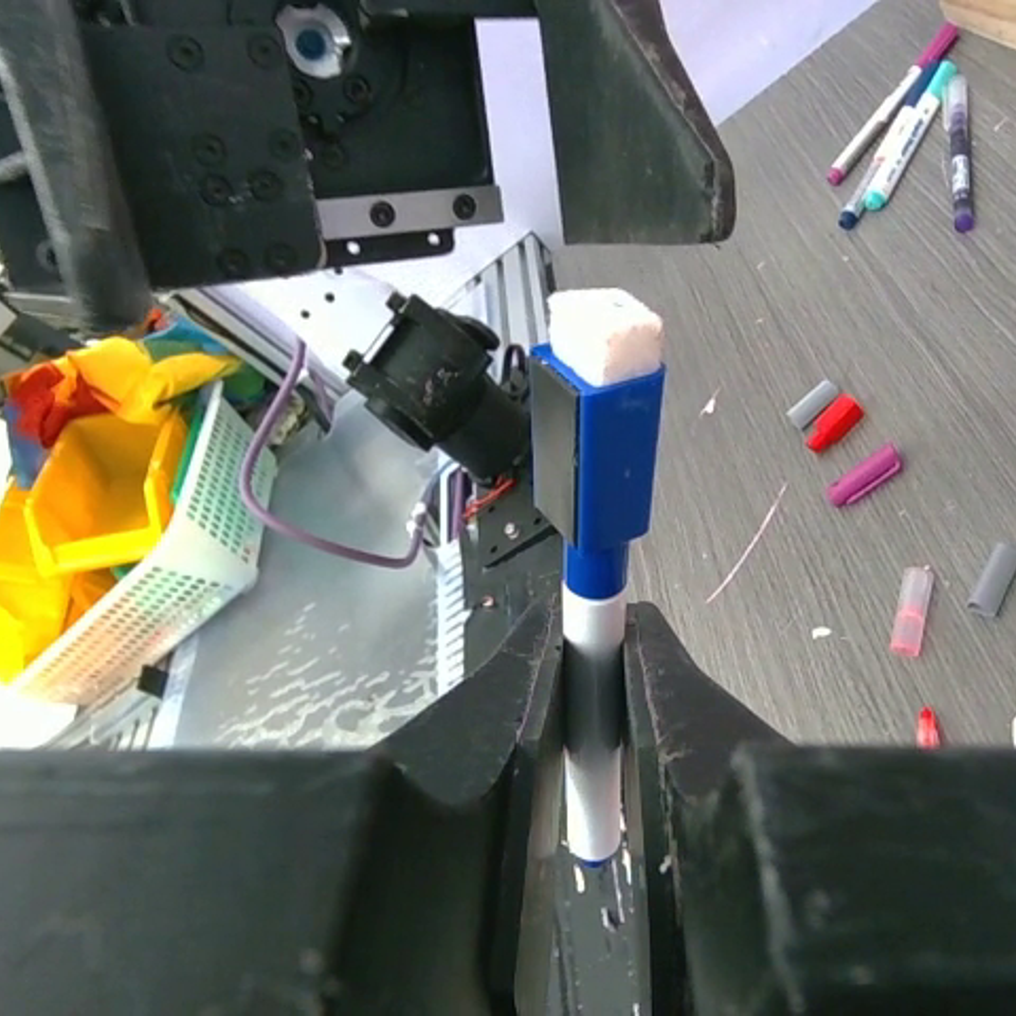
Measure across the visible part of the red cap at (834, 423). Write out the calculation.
Actual size ≈ 3.3 cm
Endpoints: (810, 448), (855, 403)
Size in pixels = √((855 − 810)² + (448 − 403)²) = 64 px
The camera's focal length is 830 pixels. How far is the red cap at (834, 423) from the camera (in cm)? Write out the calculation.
Distance = focal length × actual size / size in pixels = 830 × 3.3 / 64 = 42.8 cm
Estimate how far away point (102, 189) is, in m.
0.112
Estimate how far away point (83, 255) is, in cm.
11.1
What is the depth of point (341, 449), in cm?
85.8
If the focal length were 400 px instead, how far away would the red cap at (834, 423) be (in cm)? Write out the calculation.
Distance = focal length × actual size / size in pixels = 400 × 3.3 / 64 = 20.6 cm
